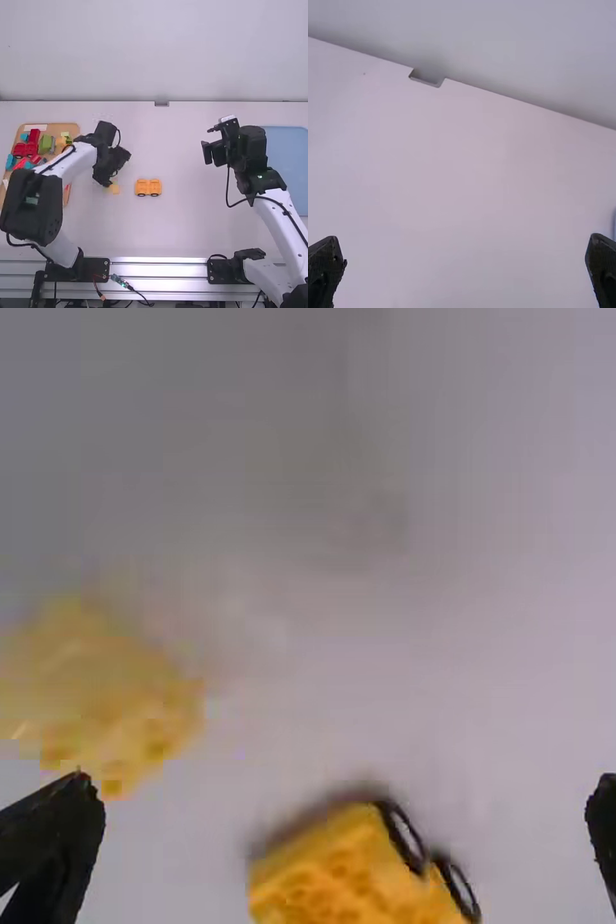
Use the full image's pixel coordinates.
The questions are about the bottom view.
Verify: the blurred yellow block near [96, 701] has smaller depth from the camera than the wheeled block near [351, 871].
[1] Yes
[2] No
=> 1
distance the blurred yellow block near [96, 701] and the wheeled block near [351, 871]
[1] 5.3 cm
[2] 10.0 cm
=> 2
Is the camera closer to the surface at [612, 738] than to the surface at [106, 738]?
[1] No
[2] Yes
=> 1
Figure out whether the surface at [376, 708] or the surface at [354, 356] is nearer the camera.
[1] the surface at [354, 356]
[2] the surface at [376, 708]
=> 1
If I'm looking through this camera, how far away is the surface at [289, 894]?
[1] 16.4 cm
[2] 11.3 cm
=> 1
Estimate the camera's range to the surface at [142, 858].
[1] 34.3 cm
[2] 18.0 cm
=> 2
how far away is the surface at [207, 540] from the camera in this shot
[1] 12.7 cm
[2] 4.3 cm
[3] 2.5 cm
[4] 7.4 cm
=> 1
